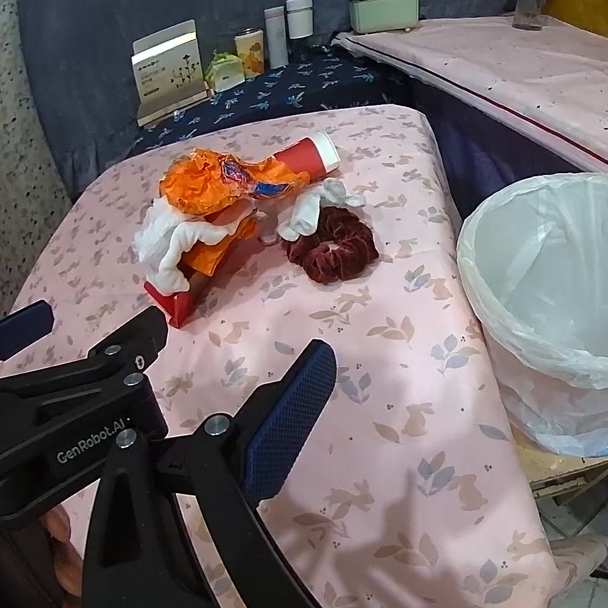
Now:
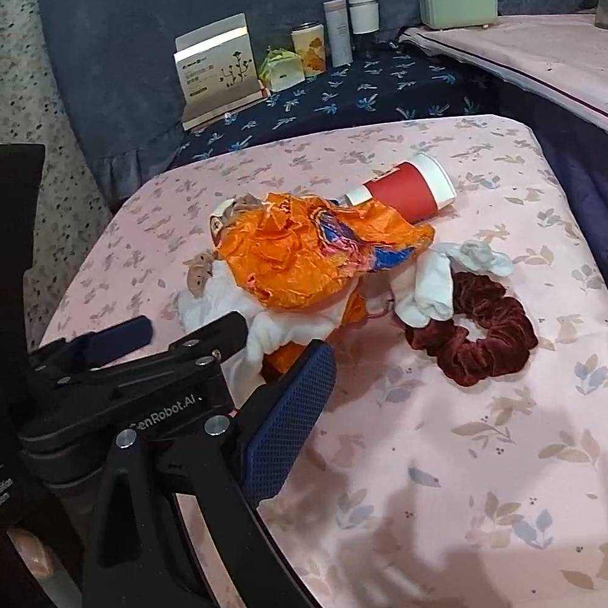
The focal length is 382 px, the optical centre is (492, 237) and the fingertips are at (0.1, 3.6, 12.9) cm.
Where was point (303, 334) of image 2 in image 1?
[207, 235]
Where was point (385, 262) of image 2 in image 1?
[263, 190]
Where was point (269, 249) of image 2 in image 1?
[191, 181]
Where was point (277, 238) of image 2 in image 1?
[197, 175]
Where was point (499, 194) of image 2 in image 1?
[378, 161]
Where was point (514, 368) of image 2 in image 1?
[356, 271]
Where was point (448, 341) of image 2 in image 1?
[310, 250]
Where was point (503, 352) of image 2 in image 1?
[347, 256]
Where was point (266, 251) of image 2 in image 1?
[189, 183]
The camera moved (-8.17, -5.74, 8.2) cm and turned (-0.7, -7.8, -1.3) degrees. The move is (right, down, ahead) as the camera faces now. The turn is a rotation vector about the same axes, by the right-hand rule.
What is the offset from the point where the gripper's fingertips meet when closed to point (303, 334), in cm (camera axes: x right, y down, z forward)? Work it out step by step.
In image 1: (207, 235)
Lens distortion: too large to triangulate
Depth by eye ≈ 16.7 cm
Right of the camera ≈ -9.3 cm
Down from the camera ≈ 4.8 cm
From the fingertips = (right, down, depth) − fingertips = (-9.3, 4.8, 16.7) − (0.1, 3.6, 12.9) = (-9.4, 1.2, 3.8) cm
Between the fingers? no
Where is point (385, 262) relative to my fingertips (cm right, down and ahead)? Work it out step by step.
In image 1: (263, 190)
Lens distortion: too large to triangulate
Depth by eye ≈ 19.3 cm
Right of the camera = (x − centre x) × depth ÷ focal length = (385 − 492) × 19.3 ÷ 382 = -5.4 cm
Down from the camera = (y − centre y) × depth ÷ focal length = (262 − 237) × 19.3 ÷ 382 = 1.3 cm
From the fingertips = (right, down, depth) − fingertips = (-5.4, 1.3, 19.3) − (0.1, 3.6, 12.9) = (-5.5, -2.3, 6.4) cm
Between the fingers? no
